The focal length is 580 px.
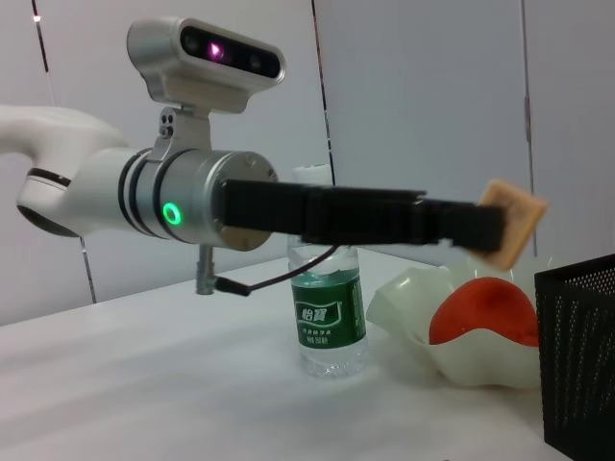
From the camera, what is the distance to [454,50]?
0.691m

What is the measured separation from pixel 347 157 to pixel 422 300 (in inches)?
16.47

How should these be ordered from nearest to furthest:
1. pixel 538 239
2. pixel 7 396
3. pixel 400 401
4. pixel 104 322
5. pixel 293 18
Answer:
pixel 400 401 → pixel 7 396 → pixel 538 239 → pixel 104 322 → pixel 293 18

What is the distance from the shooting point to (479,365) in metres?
0.417

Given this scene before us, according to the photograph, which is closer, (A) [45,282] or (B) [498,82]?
(B) [498,82]

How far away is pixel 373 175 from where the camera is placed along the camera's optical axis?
88.3 cm

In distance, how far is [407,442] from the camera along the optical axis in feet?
1.262

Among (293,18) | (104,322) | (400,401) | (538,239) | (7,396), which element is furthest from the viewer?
(293,18)

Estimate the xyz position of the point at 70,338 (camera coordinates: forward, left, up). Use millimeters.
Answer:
(687, 285, -126)

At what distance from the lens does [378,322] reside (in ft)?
1.583

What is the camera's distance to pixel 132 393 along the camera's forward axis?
20.28 inches

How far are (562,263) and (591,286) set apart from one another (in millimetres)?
222

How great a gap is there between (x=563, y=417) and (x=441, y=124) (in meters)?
0.461

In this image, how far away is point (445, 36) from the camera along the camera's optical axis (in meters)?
0.698

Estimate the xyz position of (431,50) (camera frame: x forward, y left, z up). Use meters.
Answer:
(0.722, -0.146, 0.224)

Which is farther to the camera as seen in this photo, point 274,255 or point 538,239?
point 274,255

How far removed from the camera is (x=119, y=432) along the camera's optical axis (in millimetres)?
448

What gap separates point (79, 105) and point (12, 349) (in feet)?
1.088

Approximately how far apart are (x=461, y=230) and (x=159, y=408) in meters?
0.316

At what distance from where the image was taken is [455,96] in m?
0.703

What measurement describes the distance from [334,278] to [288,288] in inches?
12.15

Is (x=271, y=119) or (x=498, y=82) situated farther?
(x=271, y=119)

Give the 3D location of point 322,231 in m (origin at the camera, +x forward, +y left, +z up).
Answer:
(0.280, -0.004, 0.000)
